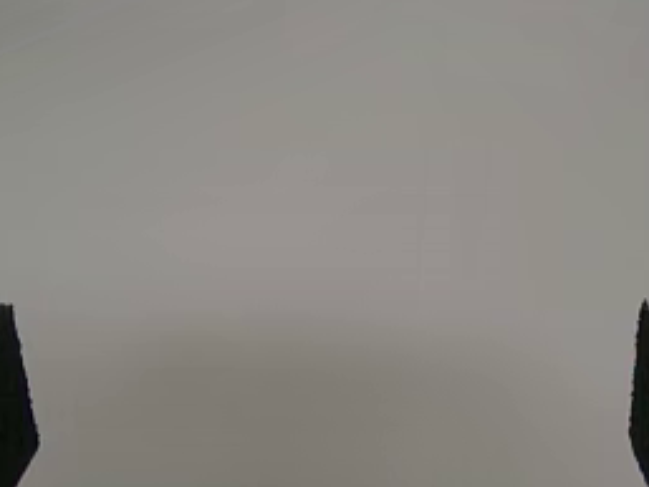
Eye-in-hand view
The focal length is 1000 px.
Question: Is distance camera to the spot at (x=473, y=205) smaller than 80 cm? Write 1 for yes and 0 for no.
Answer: 1

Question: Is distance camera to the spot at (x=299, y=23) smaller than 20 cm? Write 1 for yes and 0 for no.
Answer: 0

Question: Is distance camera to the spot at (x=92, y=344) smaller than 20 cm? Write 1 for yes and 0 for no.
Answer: 0

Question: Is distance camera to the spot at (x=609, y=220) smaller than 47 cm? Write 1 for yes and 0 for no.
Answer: 1

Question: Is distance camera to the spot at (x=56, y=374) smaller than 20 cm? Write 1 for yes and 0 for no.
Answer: 0

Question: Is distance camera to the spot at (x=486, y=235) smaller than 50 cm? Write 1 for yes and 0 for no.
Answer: 1

